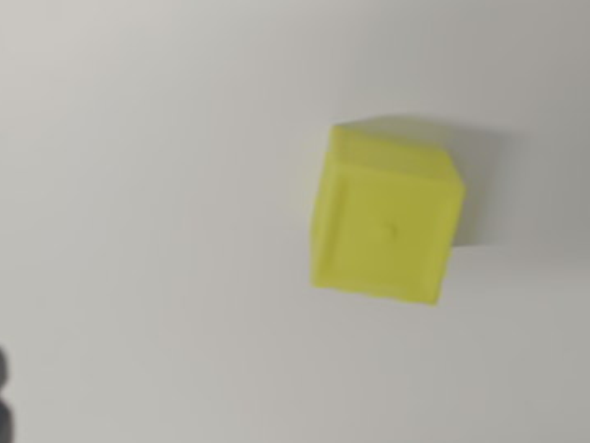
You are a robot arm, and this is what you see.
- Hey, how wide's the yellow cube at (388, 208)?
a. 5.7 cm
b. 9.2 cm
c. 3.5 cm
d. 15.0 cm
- a
